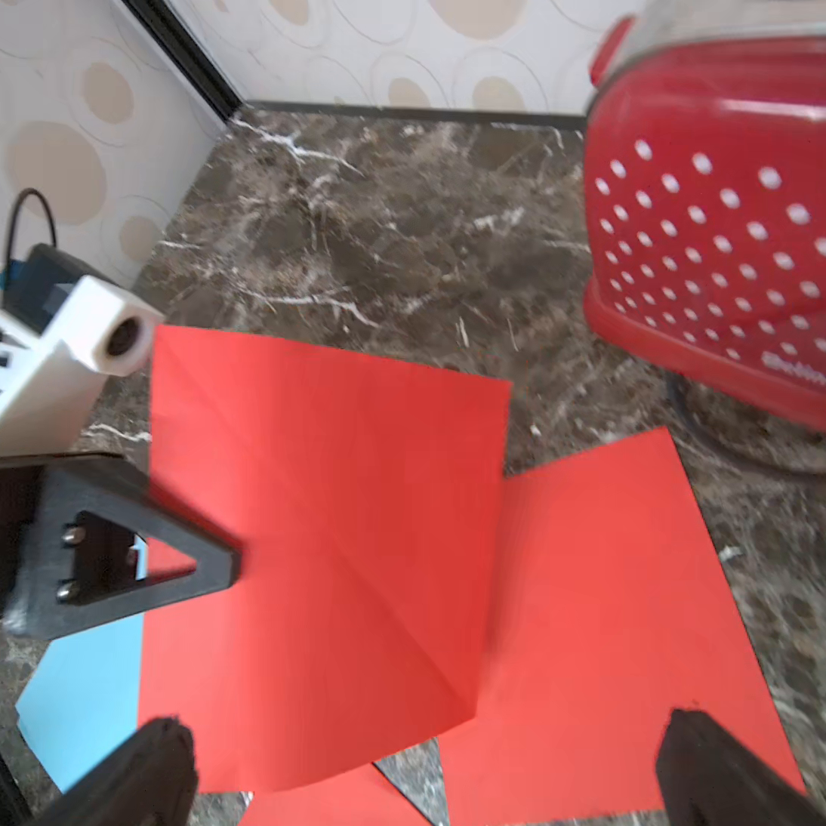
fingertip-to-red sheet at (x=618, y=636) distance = 24.1 cm.
